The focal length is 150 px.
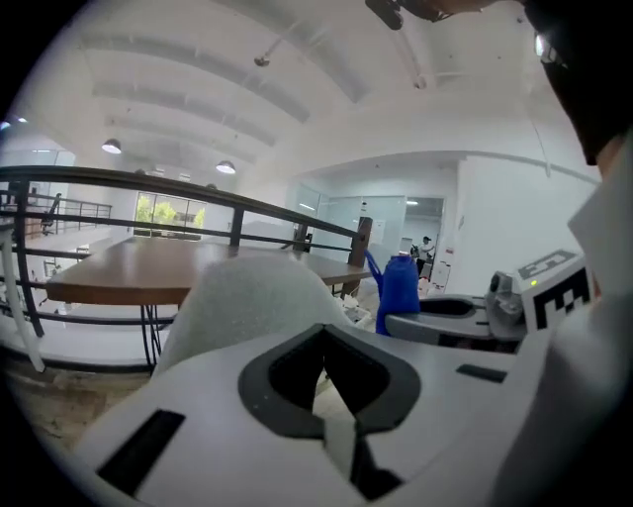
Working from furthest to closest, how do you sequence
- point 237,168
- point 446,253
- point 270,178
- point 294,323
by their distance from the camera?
point 237,168, point 270,178, point 446,253, point 294,323

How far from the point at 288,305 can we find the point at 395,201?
4.11 meters

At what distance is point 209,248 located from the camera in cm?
55.6

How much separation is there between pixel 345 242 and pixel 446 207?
276.7 cm

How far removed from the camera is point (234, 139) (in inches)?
138.71

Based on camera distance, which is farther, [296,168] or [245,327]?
[296,168]

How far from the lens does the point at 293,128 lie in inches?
130.24

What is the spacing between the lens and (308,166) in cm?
282.2

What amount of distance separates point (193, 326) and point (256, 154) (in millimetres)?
5841

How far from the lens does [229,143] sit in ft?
12.06

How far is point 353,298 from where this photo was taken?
2064 millimetres

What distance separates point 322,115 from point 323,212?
2.89m

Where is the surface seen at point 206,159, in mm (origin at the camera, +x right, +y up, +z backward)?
(-4381, 3598, -4390)

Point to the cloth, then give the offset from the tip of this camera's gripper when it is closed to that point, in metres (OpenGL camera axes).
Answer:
(400, 290), offset (0.071, 0.016, -0.027)

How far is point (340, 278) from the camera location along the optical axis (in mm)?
510

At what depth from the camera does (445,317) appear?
109 millimetres

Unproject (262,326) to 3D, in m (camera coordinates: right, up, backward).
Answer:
(-0.107, -0.136, -0.253)

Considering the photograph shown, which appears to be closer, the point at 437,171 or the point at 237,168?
the point at 437,171
